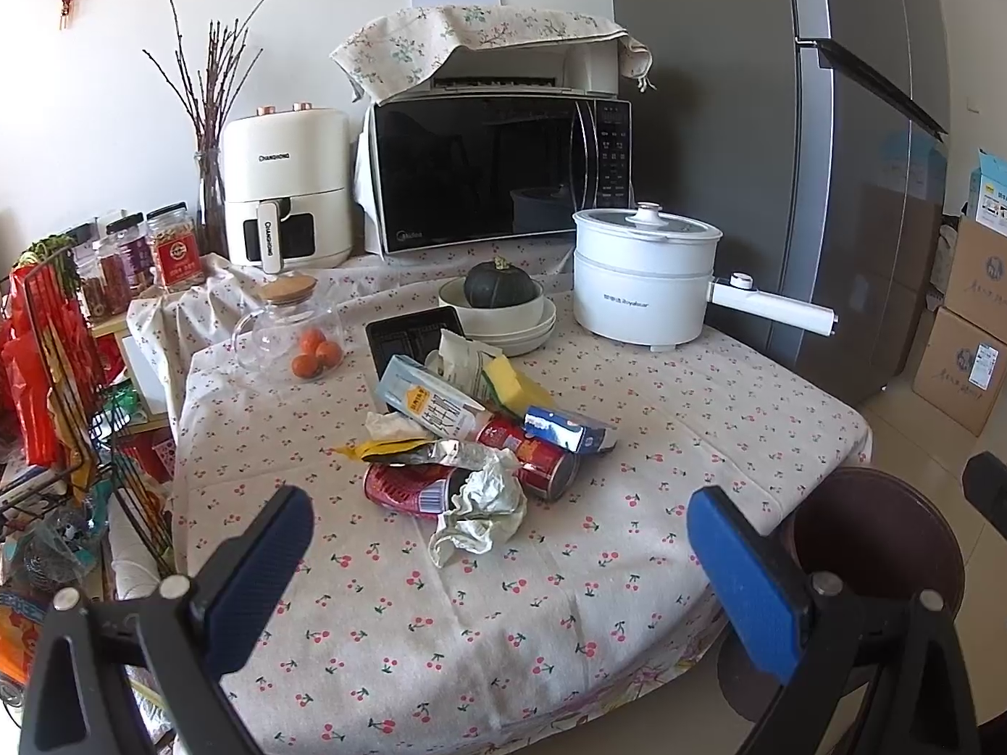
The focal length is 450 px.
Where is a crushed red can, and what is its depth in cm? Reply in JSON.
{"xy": [548, 470], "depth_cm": 36.5}
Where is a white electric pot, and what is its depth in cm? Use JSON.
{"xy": [645, 283], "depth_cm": 57.9}
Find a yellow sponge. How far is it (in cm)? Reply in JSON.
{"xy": [516, 391], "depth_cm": 40.8}
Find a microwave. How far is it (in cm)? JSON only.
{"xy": [479, 162], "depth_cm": 65.1}
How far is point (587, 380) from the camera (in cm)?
55.6
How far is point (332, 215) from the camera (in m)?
0.694
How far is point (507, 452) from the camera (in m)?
0.338
